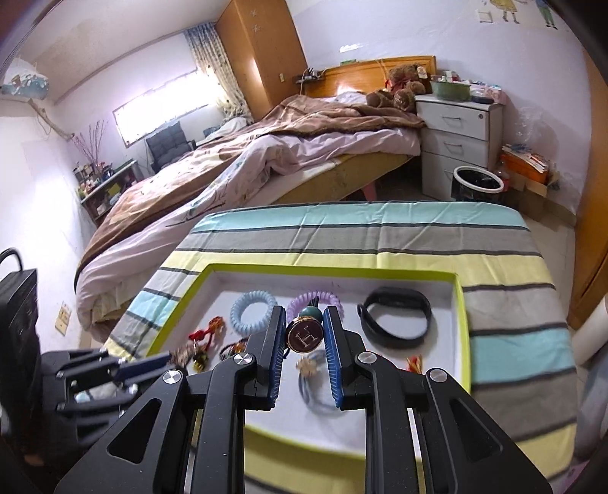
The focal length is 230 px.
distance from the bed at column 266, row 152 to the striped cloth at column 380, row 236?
Close to 580 mm.

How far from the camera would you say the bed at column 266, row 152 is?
It's roughly 717 mm from the lens.

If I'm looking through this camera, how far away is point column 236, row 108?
2297 mm from the camera.

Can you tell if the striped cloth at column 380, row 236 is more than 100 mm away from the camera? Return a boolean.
True

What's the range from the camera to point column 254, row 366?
About 76 mm from the camera.

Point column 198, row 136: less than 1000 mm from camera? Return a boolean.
False

